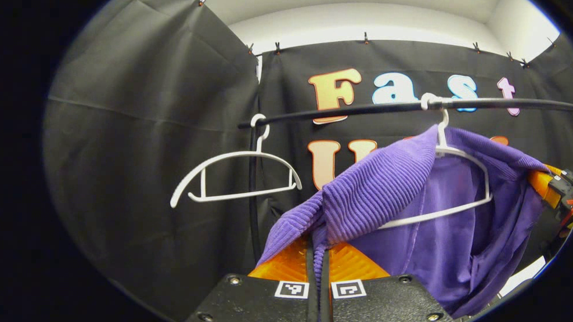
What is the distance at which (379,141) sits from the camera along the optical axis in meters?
0.711

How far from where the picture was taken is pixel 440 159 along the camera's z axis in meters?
0.186

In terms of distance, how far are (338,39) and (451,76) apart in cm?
72.3

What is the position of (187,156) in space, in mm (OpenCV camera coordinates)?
(-311, -9, 524)

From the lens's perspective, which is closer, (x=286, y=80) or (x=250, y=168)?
(x=250, y=168)

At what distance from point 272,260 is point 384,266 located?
0.464 feet

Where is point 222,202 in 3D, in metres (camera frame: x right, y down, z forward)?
(-0.249, 0.180, 0.671)

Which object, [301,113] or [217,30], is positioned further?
[217,30]

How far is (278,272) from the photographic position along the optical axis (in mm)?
87

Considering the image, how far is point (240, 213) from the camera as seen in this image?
0.761 meters

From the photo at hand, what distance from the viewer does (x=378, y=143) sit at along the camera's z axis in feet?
2.336

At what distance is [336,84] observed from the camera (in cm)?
81.7

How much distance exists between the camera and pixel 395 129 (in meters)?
0.689

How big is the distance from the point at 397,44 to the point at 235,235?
54.55 inches

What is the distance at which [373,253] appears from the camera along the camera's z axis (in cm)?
16.2

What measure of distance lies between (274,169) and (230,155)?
61.7 cm

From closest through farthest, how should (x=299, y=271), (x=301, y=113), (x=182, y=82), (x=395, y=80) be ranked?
(x=299, y=271), (x=301, y=113), (x=182, y=82), (x=395, y=80)

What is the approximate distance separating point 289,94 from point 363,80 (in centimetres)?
38.7

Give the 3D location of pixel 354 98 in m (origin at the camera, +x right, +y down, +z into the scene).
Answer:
(0.309, -0.327, 0.772)

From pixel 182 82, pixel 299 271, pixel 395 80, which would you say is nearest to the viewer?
pixel 299 271

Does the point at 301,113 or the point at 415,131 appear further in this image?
the point at 415,131

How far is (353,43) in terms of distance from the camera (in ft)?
2.674

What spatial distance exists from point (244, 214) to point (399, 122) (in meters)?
0.830
